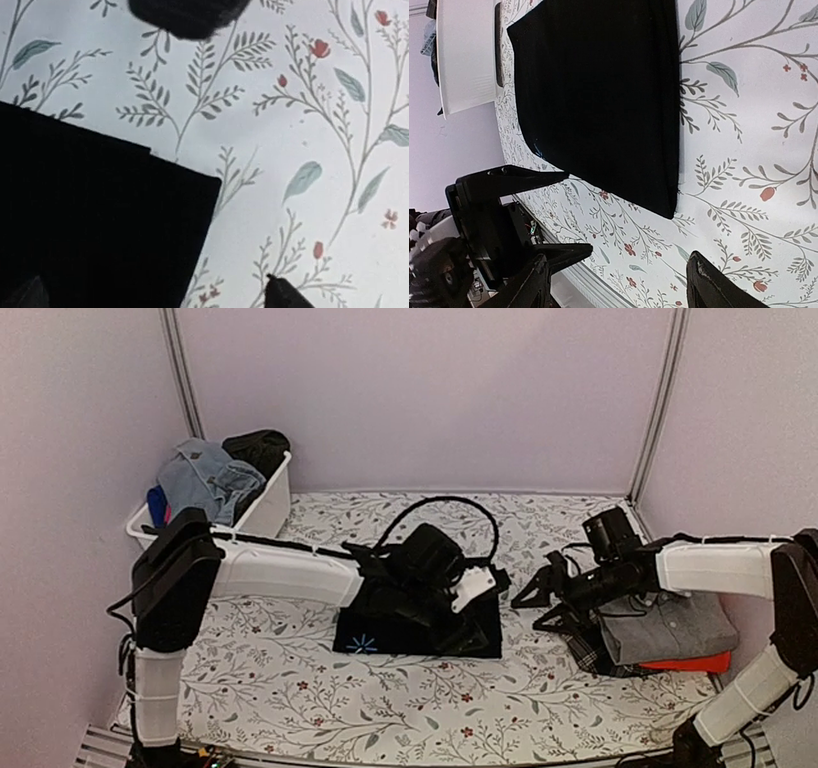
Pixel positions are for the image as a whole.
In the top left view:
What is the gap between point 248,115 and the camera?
184 mm

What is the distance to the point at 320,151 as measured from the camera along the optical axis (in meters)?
0.185

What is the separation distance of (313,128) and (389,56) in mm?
73

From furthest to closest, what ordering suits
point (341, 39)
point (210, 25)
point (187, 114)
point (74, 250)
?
point (341, 39) → point (187, 114) → point (74, 250) → point (210, 25)

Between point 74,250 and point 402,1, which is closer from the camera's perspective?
point 74,250

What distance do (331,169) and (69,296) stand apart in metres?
0.138

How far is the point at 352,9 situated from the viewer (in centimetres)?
20.7

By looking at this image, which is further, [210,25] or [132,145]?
[132,145]

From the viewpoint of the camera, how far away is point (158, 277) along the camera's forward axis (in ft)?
0.519

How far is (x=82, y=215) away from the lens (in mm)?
158

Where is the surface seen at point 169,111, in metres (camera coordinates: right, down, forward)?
(-0.017, -0.021, 0.179)

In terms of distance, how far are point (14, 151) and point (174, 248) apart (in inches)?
3.35

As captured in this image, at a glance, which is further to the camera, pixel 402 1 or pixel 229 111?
pixel 402 1

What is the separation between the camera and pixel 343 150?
0.187 metres

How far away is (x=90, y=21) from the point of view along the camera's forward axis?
18.4cm

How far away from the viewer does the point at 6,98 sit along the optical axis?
169 millimetres

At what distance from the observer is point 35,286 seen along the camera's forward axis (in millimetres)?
87

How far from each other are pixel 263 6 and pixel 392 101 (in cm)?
9.2

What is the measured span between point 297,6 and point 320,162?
0.295 ft

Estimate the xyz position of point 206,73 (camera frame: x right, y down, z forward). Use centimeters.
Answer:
(0.1, -4.0, 18.6)

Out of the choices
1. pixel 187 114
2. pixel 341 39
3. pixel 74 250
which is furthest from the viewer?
pixel 341 39

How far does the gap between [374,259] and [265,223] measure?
0.064 m

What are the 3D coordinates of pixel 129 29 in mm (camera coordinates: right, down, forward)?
(-39, -65, 185)
